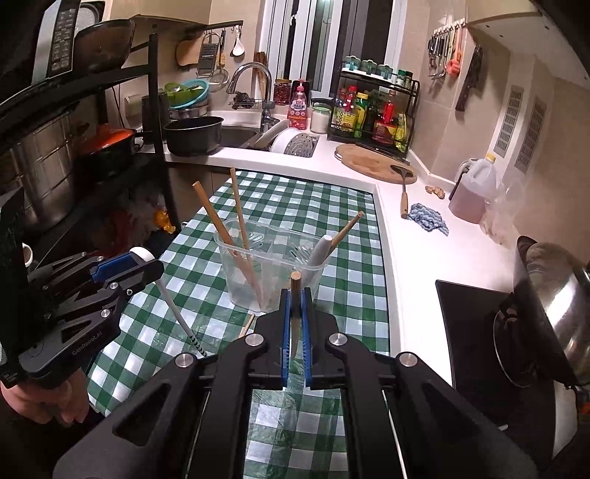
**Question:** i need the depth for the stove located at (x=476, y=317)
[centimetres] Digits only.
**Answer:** 32

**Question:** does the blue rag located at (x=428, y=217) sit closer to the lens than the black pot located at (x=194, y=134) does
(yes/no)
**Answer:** yes

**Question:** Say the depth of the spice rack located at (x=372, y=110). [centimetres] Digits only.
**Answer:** 93

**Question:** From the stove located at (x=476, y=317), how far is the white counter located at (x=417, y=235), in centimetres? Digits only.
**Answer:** 25

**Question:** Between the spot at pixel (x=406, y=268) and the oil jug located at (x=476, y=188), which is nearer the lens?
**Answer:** spot at pixel (x=406, y=268)

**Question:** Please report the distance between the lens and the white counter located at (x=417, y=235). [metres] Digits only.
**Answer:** 0.50

